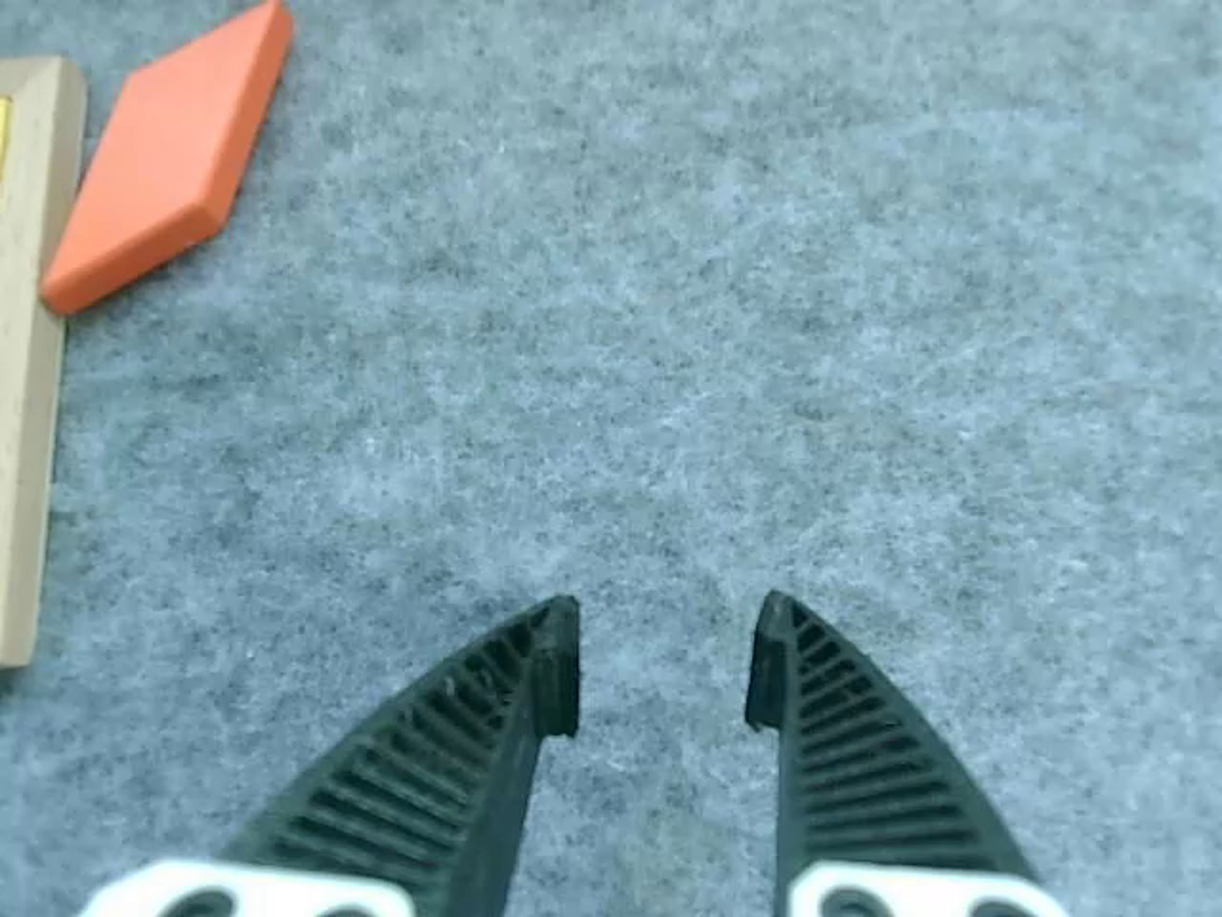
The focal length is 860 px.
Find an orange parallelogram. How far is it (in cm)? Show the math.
Location: (174, 155)
Endpoints: (106, 131), (240, 186)
Size in the image = sqrt((240 - 106)^2 + (186 - 131)^2) = 145 px
True size ≈ 2.7 cm
Depth = focal length * true size / size in the image = 860 * 2.7 / 145 = 16.0 cm
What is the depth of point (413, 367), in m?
0.16
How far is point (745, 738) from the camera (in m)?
0.14
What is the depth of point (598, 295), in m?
0.16
